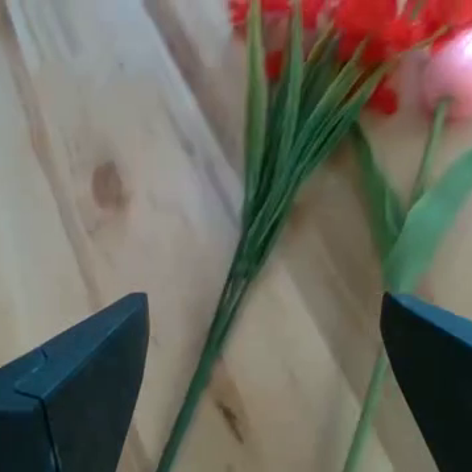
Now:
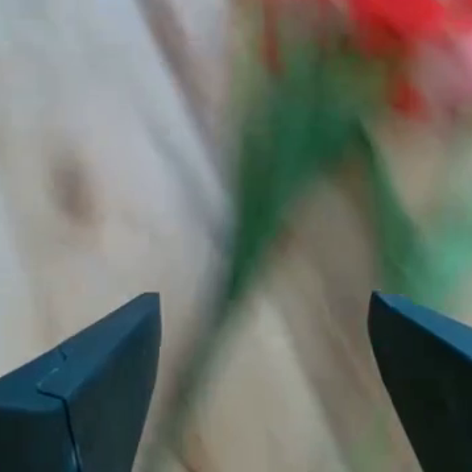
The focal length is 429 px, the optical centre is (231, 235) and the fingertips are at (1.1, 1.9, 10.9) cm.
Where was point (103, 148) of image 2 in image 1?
[131, 148]
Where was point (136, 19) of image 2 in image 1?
[151, 38]
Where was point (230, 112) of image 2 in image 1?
[238, 114]
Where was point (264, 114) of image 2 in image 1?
[267, 114]
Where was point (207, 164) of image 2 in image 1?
[223, 158]
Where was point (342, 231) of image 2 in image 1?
[343, 208]
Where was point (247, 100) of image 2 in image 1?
[251, 103]
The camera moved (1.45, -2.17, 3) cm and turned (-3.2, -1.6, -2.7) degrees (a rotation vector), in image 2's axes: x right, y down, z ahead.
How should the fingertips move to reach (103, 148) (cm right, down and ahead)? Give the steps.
Same point in image 1: (131, 148)
Lens distortion: small
Without the rotation = (131, 148) rotated by (3.2, 1.6, 2.7) degrees = (147, 119)
Parallax in x = 147 − 103 = 44 px
Pixels from centre = 147 − 231 = -84 px
Depth = (focal length × move right − pixels from centre × move ahead) / parallax = (429 × 1.45 − (-84) × 3) / 44 = (622.05 − (-252)) / 44 = 874.05 / 44 = 19.9 cm
Right of the camera = (x − centre x) × depth / focal length = (103 − 231) × 19.9 / 429 = -5.9 cm
Down from the camera = (y − centre y) × depth / focal length = (148 − 235) × 19.9 / 429 = -4.0 cm
From the fingertips = (right, down, depth) − fingertips = (-5.9, -4.0, 19.9) − (1.1, 1.9, 10.9) = (-7.0, -5.9, 9.0) cm
Would closing now pinch that exact spot? no
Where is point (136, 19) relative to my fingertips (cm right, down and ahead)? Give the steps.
Same point in image 1: (151, 38)
Lens distortion: small
Without the rotation = (151, 38) rotated by (3.2, 1.6, 2.7) degrees = (171, 6)
Parallax in x = 171 − 136 = 35 px
Pixels from centre = 171 − 231 = -60 px
Depth = (focal length × move right − pixels from centre × move ahead) / parallax = (429 × 1.45 − (-60) × 3) / 35 = (622.05 − (-180)) / 35 = 802.05 / 35 = 22.9 cm
Right of the camera = (x − centre x) × depth / focal length = (136 − 231) × 22.9 / 429 = -5.1 cm
Down from the camera = (y − centre y) × depth / focal length = (19 − 235) × 22.9 / 429 = -11.5 cm
From the fingertips = (right, down, depth) − fingertips = (-5.1, -11.5, 22.9) − (1.1, 1.9, 10.9) = (-6.2, -13.4, 12.0) cm
Would closing now pinch that exact spot? no
